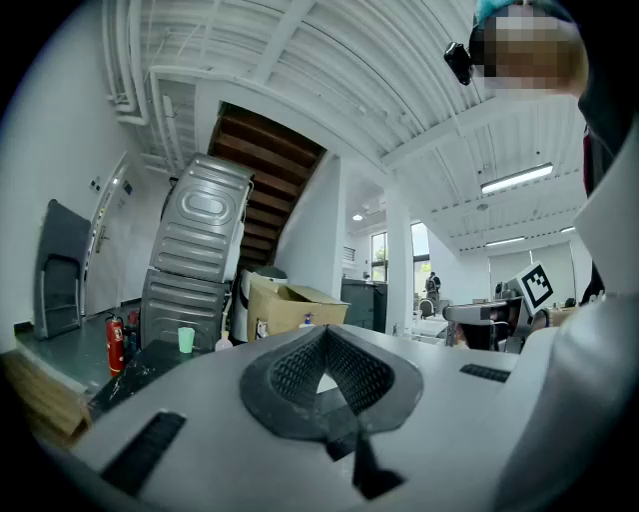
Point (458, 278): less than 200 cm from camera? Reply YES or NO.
NO

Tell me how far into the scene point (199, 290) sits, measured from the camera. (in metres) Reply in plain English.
The camera sees point (199, 290) at a depth of 0.736 m.

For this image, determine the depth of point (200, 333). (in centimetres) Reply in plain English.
Seen from the camera, point (200, 333) lies at a depth of 69.3 cm.

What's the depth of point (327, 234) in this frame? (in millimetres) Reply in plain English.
The distance between the lens and point (327, 234) is 1453 mm.

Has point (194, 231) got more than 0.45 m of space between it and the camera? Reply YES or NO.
YES

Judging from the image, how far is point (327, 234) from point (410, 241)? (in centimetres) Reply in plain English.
Measured in 3D, the distance from point (327, 234) to point (410, 241) is 110.6 cm.

